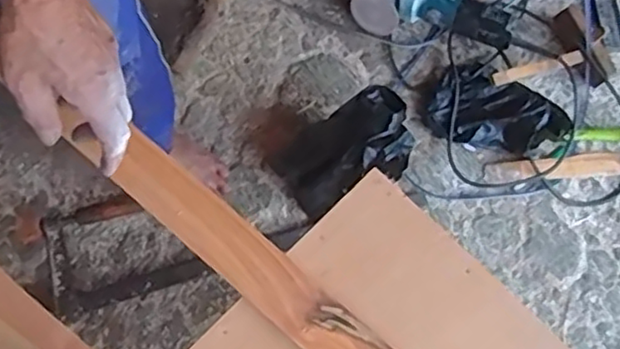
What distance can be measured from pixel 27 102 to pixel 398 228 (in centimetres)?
31.2

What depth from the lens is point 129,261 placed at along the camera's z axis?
1.064m

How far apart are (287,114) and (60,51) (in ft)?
2.178

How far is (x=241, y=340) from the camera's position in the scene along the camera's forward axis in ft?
1.820

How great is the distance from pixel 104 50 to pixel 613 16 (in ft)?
3.125

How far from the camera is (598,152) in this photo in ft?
3.534

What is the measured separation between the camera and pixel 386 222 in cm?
58.0

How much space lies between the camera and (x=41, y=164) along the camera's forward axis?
1.097 m

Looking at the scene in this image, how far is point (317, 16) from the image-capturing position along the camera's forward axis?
1158mm

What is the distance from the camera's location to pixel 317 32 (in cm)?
114.9

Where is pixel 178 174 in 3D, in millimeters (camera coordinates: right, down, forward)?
(-113, -1, 578)

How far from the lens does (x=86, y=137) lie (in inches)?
21.93

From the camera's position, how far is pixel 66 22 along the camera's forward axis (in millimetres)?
464

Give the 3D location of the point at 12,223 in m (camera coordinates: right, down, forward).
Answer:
(-0.462, 0.072, 1.065)

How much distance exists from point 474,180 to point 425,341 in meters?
0.554

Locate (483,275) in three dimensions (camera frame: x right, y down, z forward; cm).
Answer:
(14.8, 8.5, 56.7)
